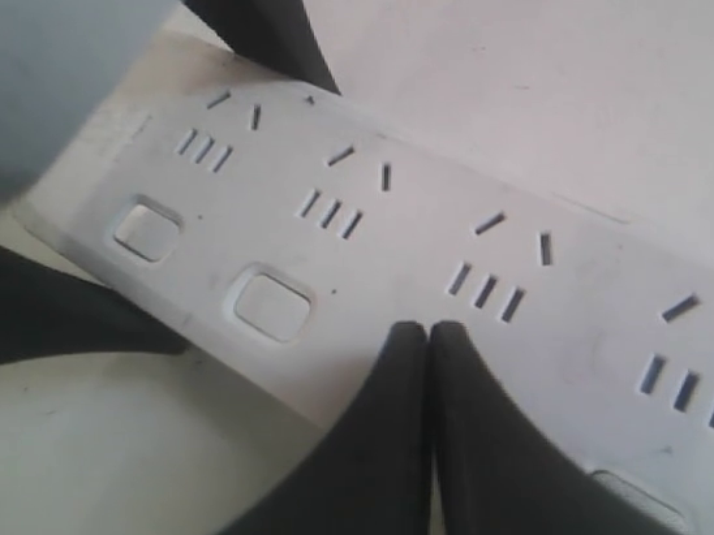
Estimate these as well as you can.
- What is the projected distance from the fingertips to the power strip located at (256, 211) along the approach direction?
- Roughly 2.7 cm.
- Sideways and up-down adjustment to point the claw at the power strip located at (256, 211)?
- 3.3 cm left, 2.5 cm up.
